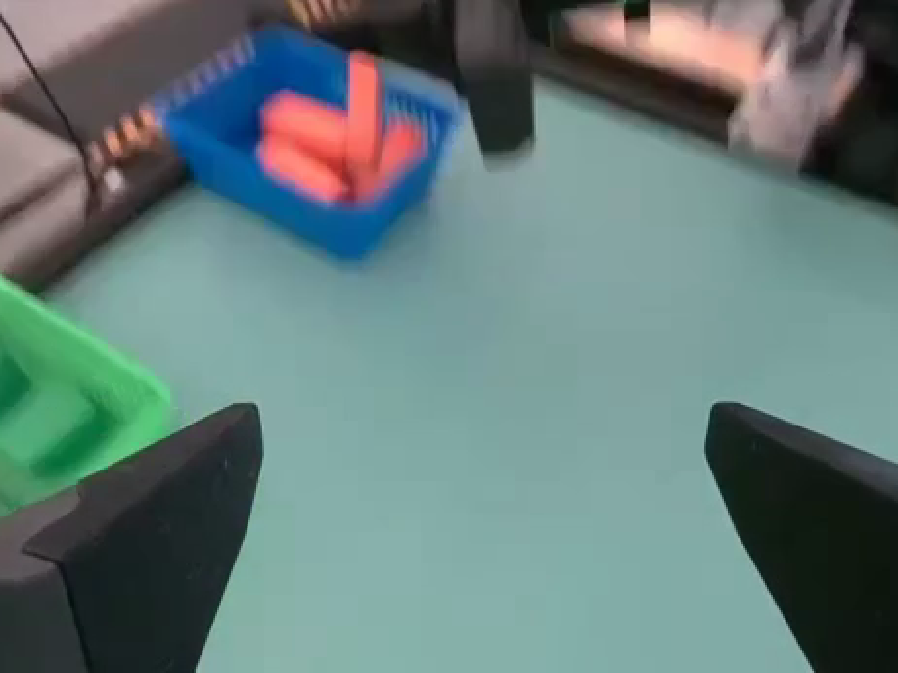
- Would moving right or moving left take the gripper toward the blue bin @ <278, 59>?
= left
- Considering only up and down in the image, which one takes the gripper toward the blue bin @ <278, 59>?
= up
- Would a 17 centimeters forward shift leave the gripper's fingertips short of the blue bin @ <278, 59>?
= yep
